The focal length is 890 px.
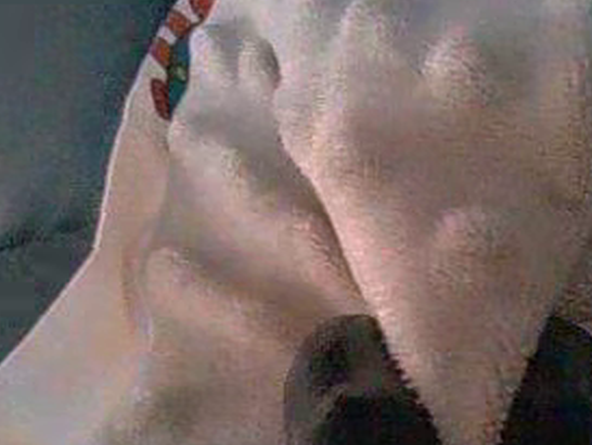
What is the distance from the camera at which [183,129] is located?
0.492 ft

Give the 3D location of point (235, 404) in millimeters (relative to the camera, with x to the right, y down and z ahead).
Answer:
(-7, 22, 105)

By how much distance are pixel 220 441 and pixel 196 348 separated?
1.5 centimetres

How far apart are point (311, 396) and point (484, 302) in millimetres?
19

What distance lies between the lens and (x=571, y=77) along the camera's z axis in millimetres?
104

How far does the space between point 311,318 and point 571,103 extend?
0.040 m

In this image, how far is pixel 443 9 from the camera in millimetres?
115

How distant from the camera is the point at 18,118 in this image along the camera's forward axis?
0.294 meters

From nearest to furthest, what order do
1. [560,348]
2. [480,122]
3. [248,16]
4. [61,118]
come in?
[560,348] → [480,122] → [248,16] → [61,118]

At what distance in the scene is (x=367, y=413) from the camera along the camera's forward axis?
0.069 metres

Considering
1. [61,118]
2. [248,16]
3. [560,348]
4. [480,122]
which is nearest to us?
[560,348]

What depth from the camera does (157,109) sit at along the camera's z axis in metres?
0.167

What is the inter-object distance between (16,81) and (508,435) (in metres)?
0.263

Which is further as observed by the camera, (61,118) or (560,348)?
(61,118)

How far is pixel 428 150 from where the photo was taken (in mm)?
99

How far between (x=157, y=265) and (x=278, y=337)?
31mm

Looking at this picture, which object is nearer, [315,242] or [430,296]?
[430,296]

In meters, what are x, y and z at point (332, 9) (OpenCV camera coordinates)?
(0.006, -0.030, 0.130)

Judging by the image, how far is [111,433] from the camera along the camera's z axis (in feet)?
0.362

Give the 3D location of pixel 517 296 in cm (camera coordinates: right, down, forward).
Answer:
(2.1, 0.7, 8.3)

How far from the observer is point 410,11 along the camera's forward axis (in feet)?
0.377

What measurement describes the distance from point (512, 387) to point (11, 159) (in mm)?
242

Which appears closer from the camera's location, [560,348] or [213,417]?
[560,348]
